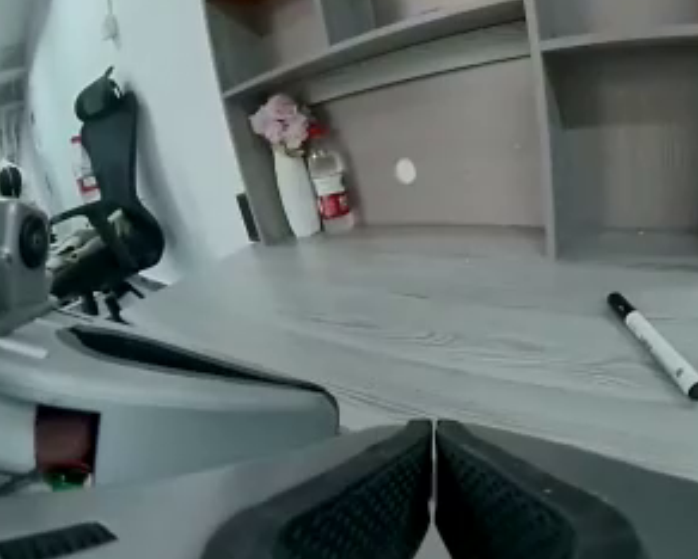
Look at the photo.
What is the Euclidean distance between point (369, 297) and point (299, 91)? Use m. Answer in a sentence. My estimate is 0.488 m.
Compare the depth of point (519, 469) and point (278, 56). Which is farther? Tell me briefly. point (278, 56)
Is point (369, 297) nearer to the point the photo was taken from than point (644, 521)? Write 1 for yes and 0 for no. 0
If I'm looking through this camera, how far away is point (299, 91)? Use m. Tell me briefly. 0.698 m, roughly.
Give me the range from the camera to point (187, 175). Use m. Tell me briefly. About 1.241 m.
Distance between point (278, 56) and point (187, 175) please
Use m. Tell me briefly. roughly 0.683 m
